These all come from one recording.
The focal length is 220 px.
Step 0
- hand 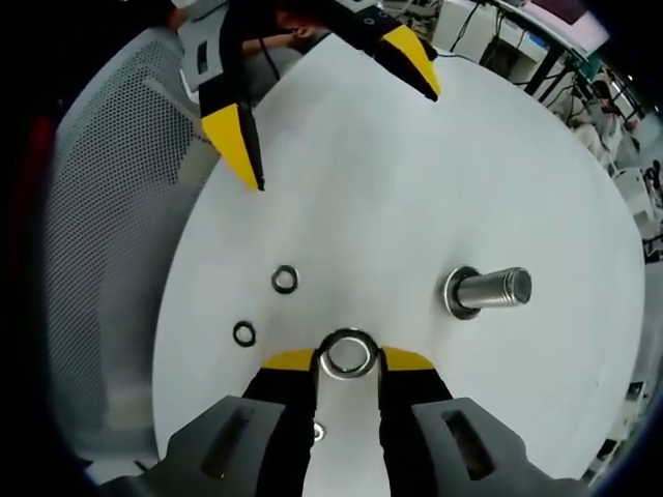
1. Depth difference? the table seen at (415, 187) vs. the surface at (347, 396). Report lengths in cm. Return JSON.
{"value_cm": 3.1}
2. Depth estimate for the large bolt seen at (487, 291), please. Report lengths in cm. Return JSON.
{"value_cm": 9.3}
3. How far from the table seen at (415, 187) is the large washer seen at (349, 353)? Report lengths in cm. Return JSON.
{"value_cm": 13.0}
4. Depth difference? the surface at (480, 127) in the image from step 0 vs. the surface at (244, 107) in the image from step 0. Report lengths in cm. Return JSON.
{"value_cm": 9.0}
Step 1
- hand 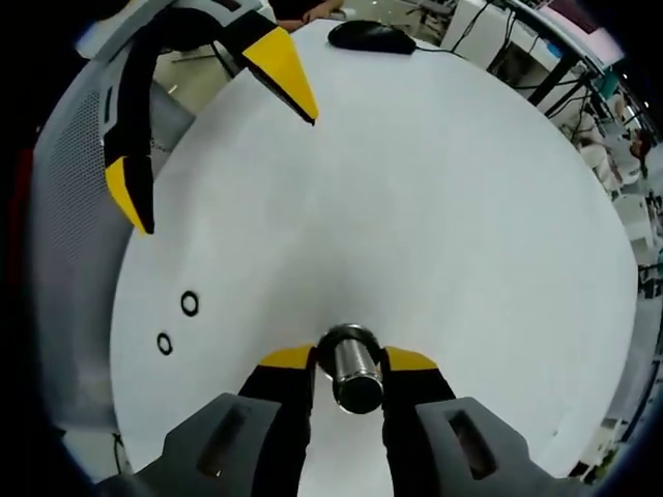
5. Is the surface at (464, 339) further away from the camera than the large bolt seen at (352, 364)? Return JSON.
{"value": true}
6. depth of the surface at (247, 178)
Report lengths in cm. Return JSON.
{"value_cm": 14.8}
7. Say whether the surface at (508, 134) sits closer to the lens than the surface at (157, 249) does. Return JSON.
{"value": false}
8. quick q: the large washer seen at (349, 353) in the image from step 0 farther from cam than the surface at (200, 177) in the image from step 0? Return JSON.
{"value": false}
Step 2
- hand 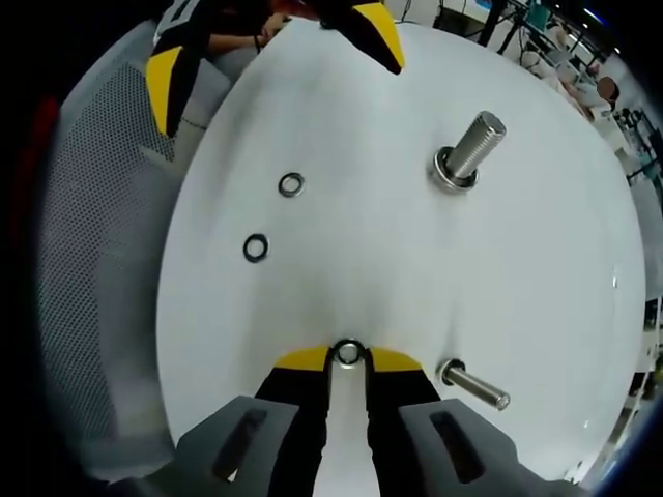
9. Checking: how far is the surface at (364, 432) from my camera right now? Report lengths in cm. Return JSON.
{"value_cm": 11.2}
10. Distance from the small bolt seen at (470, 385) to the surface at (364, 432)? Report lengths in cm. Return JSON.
{"value_cm": 7.7}
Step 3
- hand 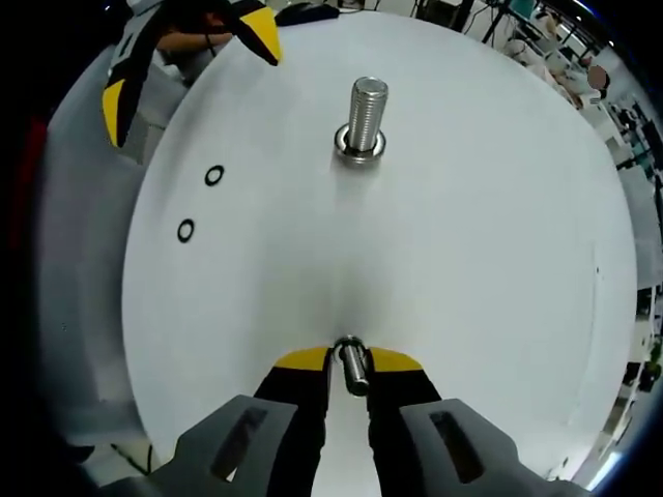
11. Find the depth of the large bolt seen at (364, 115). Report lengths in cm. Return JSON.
{"value_cm": 10.4}
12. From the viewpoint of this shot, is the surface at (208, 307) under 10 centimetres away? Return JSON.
{"value": false}
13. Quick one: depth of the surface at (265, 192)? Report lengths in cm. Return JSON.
{"value_cm": 14.8}
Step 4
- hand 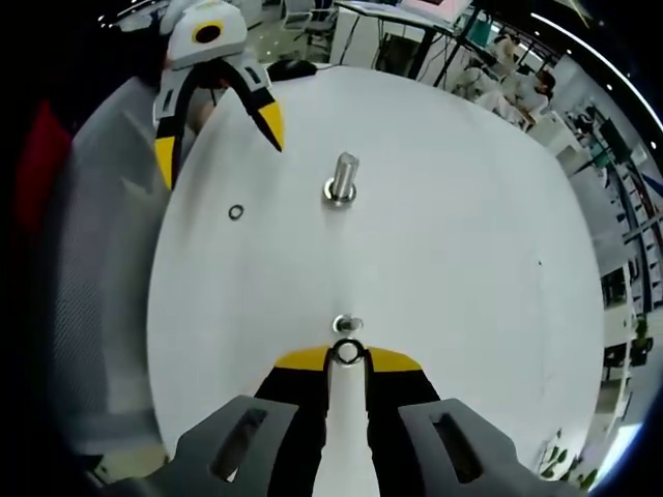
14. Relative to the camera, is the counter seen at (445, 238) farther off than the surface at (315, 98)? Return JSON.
{"value": false}
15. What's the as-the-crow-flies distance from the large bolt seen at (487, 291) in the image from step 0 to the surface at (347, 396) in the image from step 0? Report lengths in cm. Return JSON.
{"value_cm": 10.9}
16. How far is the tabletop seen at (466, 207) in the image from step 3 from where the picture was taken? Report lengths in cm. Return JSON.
{"value_cm": 14.9}
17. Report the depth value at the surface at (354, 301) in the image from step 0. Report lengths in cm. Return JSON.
{"value_cm": 14.0}
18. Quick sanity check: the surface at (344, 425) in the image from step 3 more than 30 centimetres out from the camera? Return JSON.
{"value": false}
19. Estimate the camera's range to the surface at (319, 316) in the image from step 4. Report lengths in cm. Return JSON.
{"value_cm": 20.3}
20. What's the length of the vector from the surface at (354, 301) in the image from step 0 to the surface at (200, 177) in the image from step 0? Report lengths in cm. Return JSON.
{"value_cm": 22.4}
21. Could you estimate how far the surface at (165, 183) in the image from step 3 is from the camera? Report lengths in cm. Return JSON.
{"value_cm": 15.0}
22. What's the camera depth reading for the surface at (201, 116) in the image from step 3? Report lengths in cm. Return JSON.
{"value_cm": 16.3}
